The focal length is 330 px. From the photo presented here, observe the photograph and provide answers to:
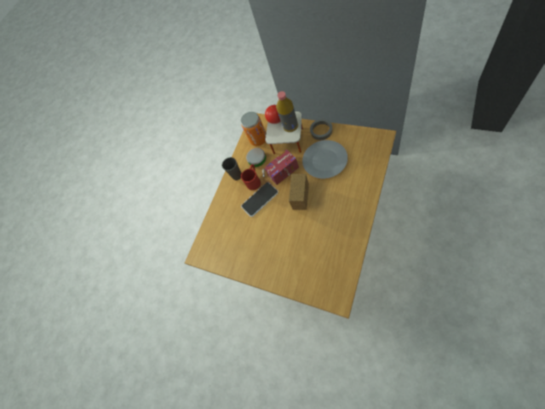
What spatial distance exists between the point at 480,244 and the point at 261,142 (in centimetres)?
124.8

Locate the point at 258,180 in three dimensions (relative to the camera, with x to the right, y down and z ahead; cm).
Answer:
(-5.9, -10.2, 137.3)

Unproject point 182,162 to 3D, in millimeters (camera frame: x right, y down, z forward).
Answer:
(-661, -310, 2402)

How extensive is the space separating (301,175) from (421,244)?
2.955 ft

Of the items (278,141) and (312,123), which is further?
(312,123)

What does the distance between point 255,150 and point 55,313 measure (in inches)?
69.64

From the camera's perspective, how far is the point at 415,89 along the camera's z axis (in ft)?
7.152

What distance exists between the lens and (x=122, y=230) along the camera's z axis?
2274 millimetres

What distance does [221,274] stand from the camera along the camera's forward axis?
50.18 inches

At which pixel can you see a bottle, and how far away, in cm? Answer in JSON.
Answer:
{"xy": [286, 112], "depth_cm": 125.1}

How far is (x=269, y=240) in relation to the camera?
50.66 inches

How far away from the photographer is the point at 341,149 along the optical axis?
1.368 m

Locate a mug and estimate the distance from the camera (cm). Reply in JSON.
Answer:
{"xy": [249, 176], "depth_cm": 141.1}

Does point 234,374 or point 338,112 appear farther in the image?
point 338,112

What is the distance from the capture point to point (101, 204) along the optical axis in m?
2.416

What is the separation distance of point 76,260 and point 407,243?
2.156 metres

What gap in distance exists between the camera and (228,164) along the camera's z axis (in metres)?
1.408

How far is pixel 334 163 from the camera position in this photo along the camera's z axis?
53.48 inches

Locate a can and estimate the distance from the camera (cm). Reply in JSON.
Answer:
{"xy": [256, 157], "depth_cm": 142.7}

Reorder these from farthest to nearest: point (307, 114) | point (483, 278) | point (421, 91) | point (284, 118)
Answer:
point (421, 91) → point (307, 114) → point (483, 278) → point (284, 118)
